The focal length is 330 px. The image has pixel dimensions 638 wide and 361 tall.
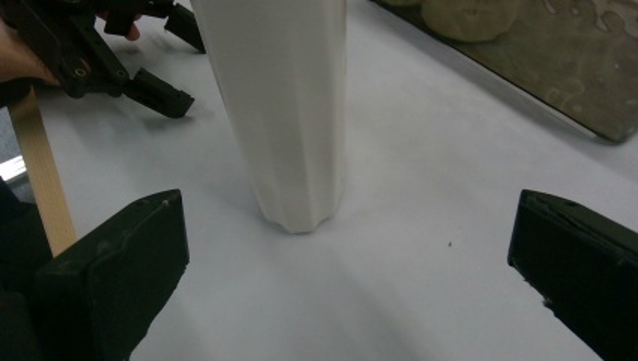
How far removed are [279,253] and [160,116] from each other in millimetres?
149

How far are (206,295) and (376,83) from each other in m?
0.193

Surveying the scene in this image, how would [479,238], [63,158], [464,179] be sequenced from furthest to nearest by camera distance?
[63,158] → [464,179] → [479,238]

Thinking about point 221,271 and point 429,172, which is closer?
point 221,271

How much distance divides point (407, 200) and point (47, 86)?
12.07 inches

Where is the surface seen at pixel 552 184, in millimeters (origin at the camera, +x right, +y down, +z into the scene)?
(143, 3, 198)

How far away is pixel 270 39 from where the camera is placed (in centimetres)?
10.4

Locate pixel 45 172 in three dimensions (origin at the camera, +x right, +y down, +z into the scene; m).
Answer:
(-0.187, -0.005, 0.223)

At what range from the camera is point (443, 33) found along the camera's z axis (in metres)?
0.276

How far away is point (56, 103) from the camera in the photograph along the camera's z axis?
0.262 meters

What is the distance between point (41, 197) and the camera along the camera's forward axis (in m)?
0.211

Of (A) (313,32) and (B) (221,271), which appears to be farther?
(B) (221,271)

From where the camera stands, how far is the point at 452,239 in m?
0.181

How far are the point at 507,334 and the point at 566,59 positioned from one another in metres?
0.172

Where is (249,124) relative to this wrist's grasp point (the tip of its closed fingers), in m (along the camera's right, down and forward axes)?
(-0.037, -0.029, 0.020)

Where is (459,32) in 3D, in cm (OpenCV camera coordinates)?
(11.3, -11.9, 26.1)

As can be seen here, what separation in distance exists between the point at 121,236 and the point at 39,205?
201mm

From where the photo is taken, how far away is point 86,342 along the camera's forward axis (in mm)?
55

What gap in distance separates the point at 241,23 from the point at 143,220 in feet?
0.218

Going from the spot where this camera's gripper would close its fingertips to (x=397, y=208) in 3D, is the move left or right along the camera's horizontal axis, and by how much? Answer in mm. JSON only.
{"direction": "right", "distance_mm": 38}

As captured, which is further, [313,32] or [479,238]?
[479,238]

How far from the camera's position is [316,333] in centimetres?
15.7

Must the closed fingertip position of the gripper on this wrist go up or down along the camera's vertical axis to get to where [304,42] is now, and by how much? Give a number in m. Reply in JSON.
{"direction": "up", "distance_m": 0.052}

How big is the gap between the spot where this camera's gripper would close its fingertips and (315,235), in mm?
79

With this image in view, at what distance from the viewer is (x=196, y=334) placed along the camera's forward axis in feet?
0.524

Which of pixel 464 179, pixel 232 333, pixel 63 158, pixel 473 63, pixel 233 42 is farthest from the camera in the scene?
pixel 473 63

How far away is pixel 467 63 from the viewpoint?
266mm
